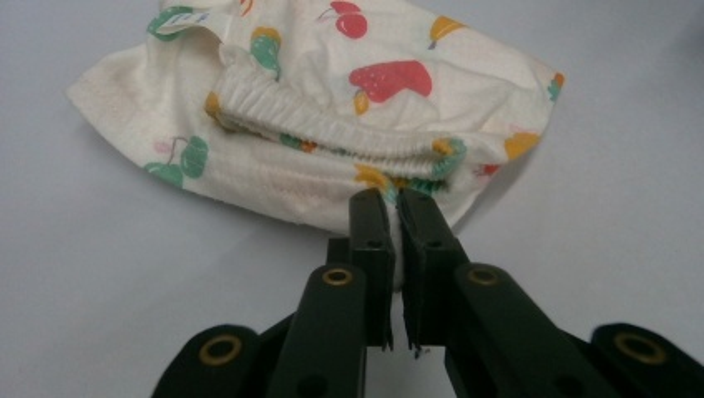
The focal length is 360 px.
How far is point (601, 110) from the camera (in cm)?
17.4
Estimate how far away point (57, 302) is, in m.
0.114
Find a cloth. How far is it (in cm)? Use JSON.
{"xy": [284, 103], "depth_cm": 11.4}
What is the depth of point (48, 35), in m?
0.170
